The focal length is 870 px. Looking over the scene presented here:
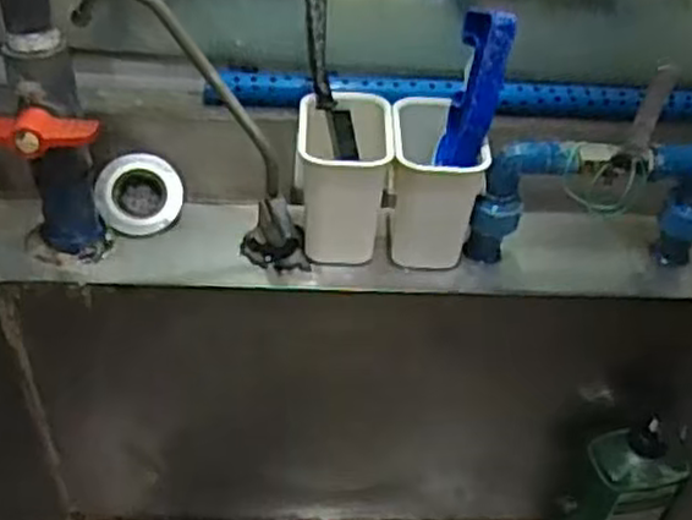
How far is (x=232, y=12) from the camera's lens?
2.396 feet

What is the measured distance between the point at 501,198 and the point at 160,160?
0.938 feet

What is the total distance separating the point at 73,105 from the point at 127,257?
0.440 ft

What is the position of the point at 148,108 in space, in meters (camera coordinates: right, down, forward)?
(-0.164, -0.126, 0.732)

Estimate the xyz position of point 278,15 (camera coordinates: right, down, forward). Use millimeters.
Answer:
(-57, -206, 742)

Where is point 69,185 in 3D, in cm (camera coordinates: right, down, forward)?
(-21.2, -5.7, 67.4)

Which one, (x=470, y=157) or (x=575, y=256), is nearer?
(x=470, y=157)

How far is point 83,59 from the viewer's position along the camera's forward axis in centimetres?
76.1

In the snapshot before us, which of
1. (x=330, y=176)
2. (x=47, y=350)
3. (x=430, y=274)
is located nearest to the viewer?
(x=330, y=176)

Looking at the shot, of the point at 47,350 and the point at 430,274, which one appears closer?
the point at 430,274

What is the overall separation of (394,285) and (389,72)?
0.182 metres

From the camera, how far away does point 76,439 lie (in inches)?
41.33

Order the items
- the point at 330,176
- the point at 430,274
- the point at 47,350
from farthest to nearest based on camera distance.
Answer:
the point at 47,350 → the point at 430,274 → the point at 330,176

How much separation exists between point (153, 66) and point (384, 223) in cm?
25.2

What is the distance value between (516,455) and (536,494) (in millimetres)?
48

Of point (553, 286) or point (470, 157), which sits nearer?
point (470, 157)

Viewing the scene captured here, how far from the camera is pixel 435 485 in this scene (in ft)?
3.081

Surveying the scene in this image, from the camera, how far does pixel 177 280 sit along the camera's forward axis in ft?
2.332

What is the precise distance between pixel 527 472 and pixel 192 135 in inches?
20.45

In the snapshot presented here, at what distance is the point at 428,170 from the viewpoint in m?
0.655

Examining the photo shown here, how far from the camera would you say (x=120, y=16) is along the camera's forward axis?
719 millimetres

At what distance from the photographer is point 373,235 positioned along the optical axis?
69.8 cm

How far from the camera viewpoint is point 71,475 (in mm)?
1045
